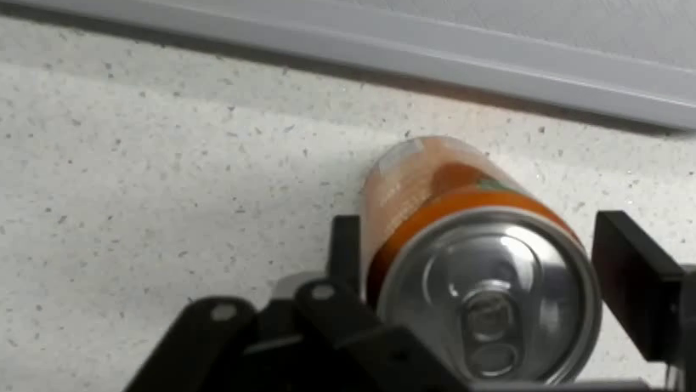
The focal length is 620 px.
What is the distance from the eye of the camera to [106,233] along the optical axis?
24.9cm

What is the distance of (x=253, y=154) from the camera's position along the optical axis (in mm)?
241

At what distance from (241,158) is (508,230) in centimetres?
12.5

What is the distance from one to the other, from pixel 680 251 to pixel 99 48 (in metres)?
0.243

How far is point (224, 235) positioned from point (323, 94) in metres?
0.069

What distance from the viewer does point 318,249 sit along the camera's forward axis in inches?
9.89

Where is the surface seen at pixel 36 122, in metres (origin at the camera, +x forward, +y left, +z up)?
(0.237, 0.118, 0.028)

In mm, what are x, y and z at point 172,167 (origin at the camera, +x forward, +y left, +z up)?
(242, 68, 11)

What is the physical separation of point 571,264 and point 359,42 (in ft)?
0.351

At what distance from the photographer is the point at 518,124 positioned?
0.239m

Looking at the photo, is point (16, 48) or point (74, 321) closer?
point (16, 48)

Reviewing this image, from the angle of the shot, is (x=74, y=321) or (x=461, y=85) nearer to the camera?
(x=461, y=85)

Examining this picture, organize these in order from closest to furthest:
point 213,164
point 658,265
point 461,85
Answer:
point 658,265, point 461,85, point 213,164

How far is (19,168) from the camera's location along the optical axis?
0.795 feet

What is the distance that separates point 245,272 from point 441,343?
0.121 meters

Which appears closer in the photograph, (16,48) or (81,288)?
(16,48)

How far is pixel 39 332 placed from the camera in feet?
0.853

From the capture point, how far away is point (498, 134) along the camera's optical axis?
0.240 meters

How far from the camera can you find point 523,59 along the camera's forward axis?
8.73 inches

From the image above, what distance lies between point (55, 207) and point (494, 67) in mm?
176

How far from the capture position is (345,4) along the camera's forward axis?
22.4 centimetres

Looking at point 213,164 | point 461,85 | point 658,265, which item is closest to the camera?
point 658,265

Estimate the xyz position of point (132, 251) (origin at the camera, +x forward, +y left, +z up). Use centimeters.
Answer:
(25.1, 8.6, -2.2)
